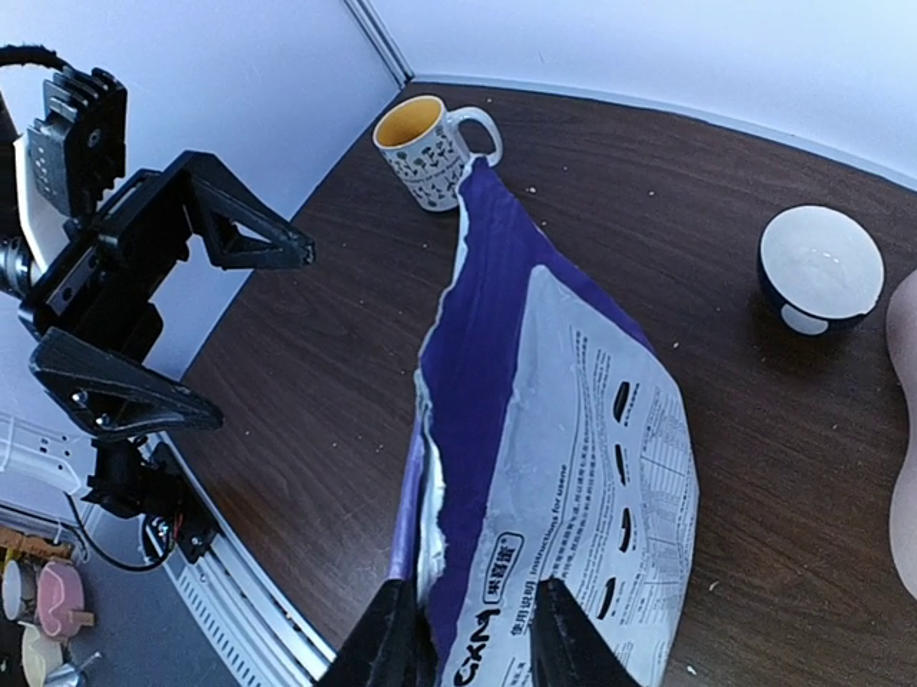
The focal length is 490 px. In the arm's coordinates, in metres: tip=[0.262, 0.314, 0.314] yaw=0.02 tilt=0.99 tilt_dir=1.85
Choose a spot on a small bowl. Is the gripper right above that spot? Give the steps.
Small bowl: pixel (820, 261)
Going straight down, the gripper lands at: (473, 599)
Error right in the picture ≈ 0.231 m
Error up in the picture ≈ 0.234 m
Picture right, in the arm's axes = (cos(yaw), sin(yaw)) = (cos(0.02), sin(0.02)) = (1.000, 0.020)
Picture up, in the arm's axes = (-sin(yaw), cos(yaw)) = (-0.020, 1.000)
Move = error right × picture right + error up × picture up = 0.231 × (1.000, 0.020) + 0.234 × (-0.020, 1.000) = (0.226, 0.239) m
New position = tip + move = (0.262, 0.314) + (0.226, 0.239) = (0.488, 0.553) m
Distance to move = √(0.226² + 0.239²) = 0.329 m
Lined up (within 0.02 m)? 0.329 ≥ 0.02, so no
